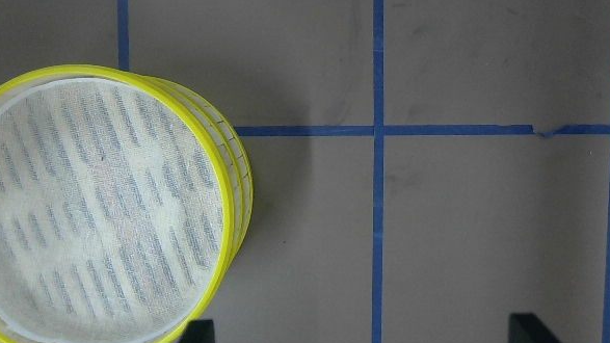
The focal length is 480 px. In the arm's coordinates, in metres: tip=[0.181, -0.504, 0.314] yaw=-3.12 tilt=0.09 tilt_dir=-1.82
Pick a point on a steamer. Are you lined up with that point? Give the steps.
Steamer: pixel (108, 211)
Spot straight below the gripper: (328, 207)
Error right in the picture: about -0.176 m
Error up in the picture: about 0.012 m
Picture right, in the arm's axes = (cos(yaw), sin(yaw)) = (cos(-3.12), sin(-3.12)) = (-1.000, -0.022)
Picture up, in the arm's axes = (-sin(yaw), cos(yaw)) = (0.022, -1.000)
Move = error right * picture right + error up * picture up = -0.176 * (-1.000, -0.022) + 0.012 * (0.022, -1.000) = (0.176, -0.008) m
New position = tip + move = (0.181, -0.504) + (0.176, -0.008) = (0.357, -0.512) m
Distance to move = sqrt(0.176^2 + (-0.008)^2) = 0.176 m
Lined up (within 0.02 m)? 0.176 >= 0.02, so no
